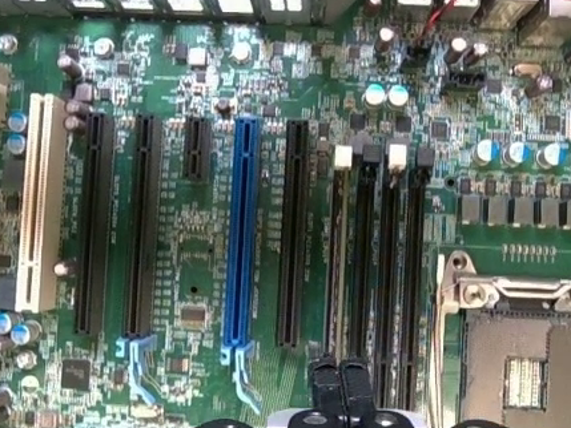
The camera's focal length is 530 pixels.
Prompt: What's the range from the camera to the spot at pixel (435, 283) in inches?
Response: 8.2 inches

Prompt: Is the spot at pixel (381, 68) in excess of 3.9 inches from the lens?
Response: yes

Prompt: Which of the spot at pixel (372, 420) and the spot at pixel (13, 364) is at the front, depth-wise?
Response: the spot at pixel (372, 420)

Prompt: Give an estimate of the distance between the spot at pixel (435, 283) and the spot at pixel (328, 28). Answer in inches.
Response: 4.5 inches

